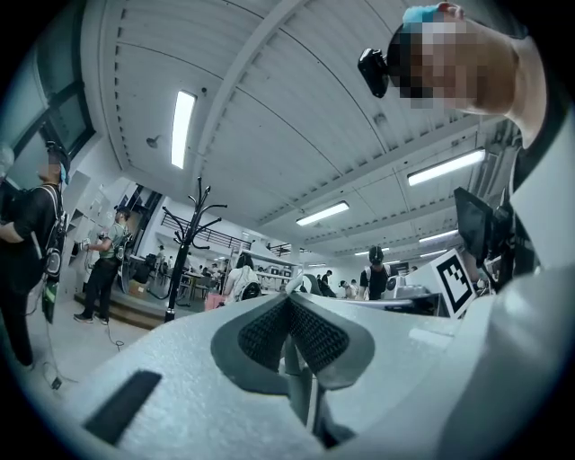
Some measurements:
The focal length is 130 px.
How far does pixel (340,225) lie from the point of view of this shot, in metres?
3.583m.
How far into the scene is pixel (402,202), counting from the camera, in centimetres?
234.7cm.
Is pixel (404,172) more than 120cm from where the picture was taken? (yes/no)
Yes.
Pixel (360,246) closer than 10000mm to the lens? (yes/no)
Yes.
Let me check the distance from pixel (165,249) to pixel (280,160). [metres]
7.902m.
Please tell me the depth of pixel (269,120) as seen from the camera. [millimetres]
1363mm.
